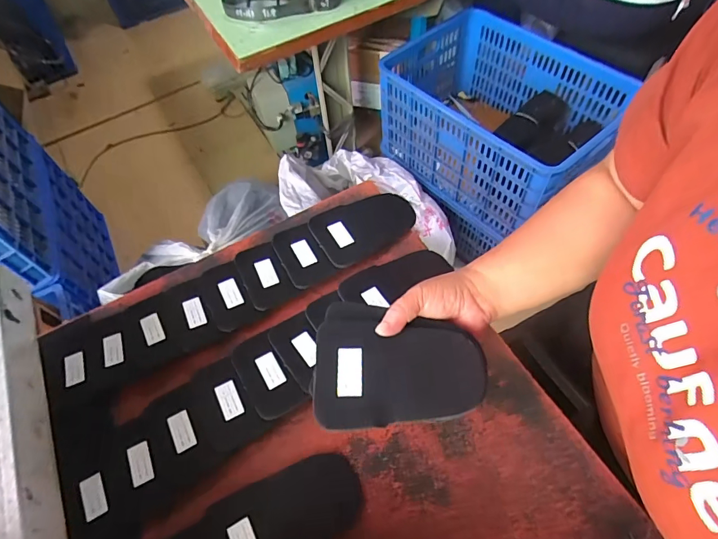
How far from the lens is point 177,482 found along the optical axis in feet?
1.389

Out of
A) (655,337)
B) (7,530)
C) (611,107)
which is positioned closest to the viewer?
(655,337)

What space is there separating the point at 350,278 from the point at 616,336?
0.974ft

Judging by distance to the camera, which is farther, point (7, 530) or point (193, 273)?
point (193, 273)

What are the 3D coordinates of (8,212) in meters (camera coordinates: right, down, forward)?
(-0.841, -0.136, 1.009)

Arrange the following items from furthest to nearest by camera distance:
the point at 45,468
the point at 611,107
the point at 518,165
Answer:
the point at 611,107
the point at 518,165
the point at 45,468

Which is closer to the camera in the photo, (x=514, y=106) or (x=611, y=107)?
(x=611, y=107)

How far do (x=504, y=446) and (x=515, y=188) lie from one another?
0.736 metres

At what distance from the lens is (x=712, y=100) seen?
235 mm

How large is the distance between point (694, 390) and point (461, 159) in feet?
3.124

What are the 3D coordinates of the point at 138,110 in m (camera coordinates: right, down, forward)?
(-1.016, -0.731, 1.938)

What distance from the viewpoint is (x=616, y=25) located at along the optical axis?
1.110 metres

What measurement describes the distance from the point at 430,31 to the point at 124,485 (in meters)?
1.249

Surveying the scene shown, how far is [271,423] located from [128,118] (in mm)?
1953

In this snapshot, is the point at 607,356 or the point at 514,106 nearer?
the point at 607,356

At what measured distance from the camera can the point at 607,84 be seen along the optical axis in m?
1.076

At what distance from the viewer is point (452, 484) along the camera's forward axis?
415mm

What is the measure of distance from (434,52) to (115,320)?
3.772ft

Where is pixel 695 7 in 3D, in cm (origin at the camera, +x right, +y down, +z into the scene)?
(83.8, -65.1, 104.7)

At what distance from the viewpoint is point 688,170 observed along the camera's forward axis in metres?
0.252

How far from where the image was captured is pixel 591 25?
1.165 meters

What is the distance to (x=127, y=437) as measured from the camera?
44.9cm

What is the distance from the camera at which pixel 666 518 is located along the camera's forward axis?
266 mm
